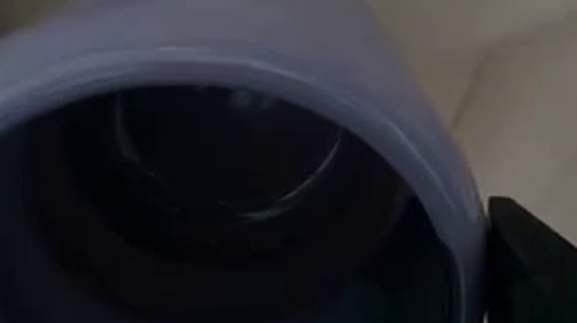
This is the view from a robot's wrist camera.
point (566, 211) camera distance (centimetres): 34
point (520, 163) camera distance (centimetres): 34
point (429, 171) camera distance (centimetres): 8
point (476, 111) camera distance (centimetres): 34
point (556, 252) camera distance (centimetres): 8
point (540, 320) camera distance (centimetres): 7
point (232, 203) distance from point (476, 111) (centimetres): 21
